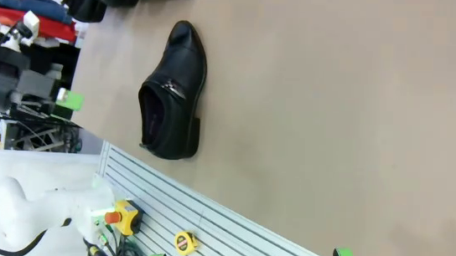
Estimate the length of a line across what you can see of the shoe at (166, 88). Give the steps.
Real size ≈ 10.6 cm
Opposite edges: (141, 86), (201, 92)
Size in the image = √((201 - 141)² + (92 - 86)²) = 60 px
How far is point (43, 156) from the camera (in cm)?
176.1
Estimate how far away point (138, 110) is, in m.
0.66
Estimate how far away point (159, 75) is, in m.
0.50
